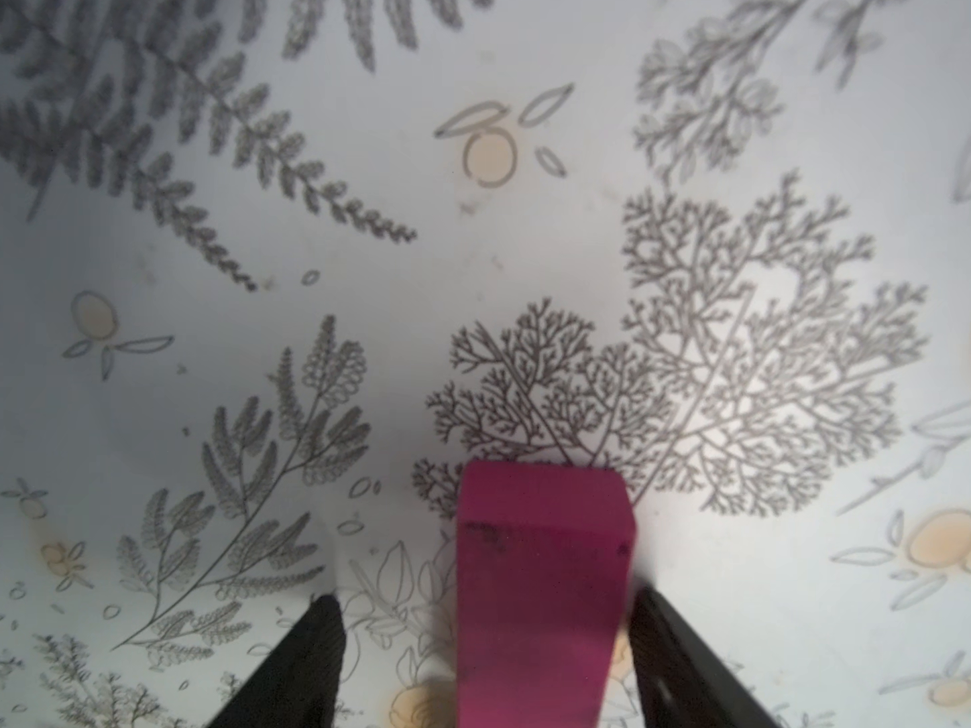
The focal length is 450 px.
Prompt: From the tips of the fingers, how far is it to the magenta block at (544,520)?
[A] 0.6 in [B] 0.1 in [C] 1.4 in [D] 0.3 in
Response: [C]

